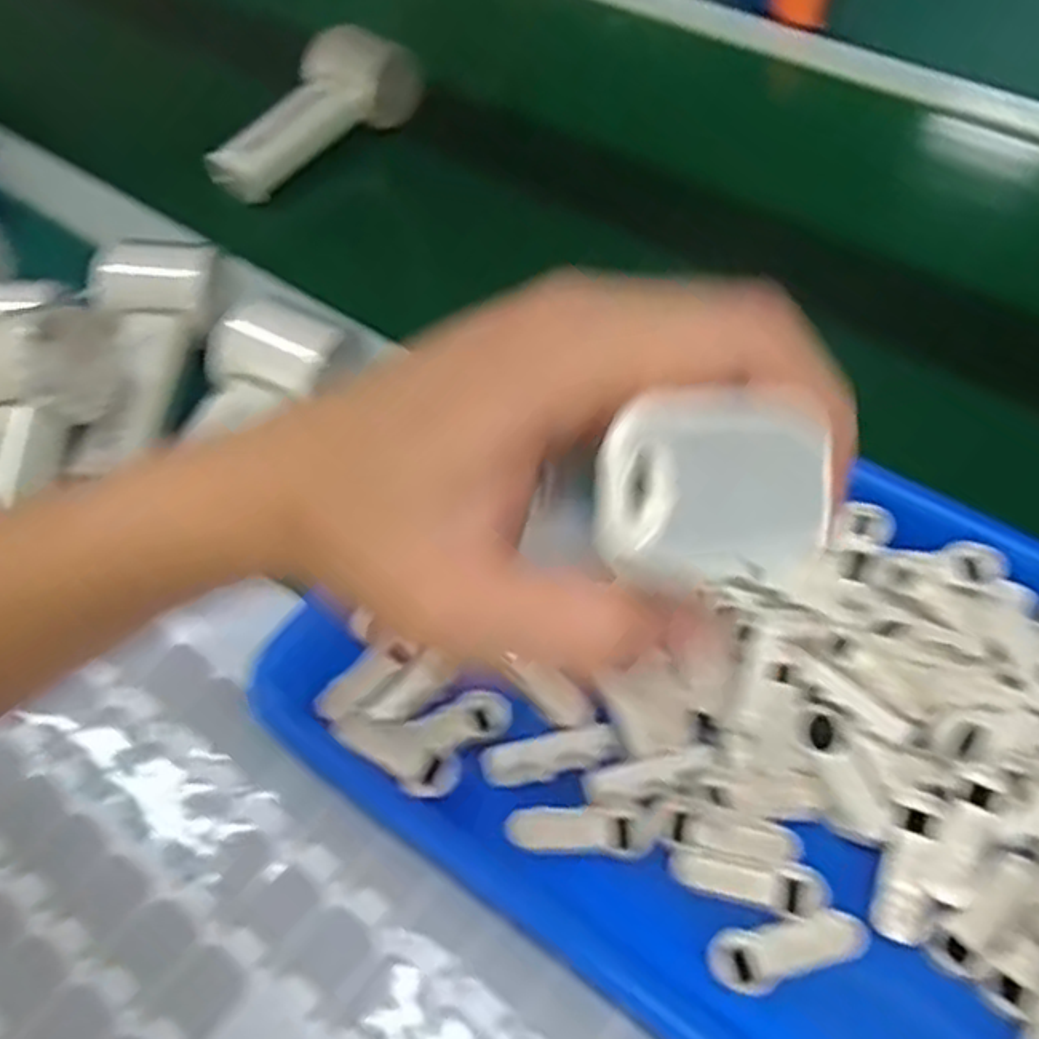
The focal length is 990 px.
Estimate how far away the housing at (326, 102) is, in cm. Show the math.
Endpoints: (205, 168), (410, 51)
True span ≈ 15.7 cm
Span in pixels = √((410 − 205)² + (168 − 51)²) = 236 px
Distance = focal length × true span ÷ span in pixels = 990 × 15.7 ÷ 236 = 65.9 cm
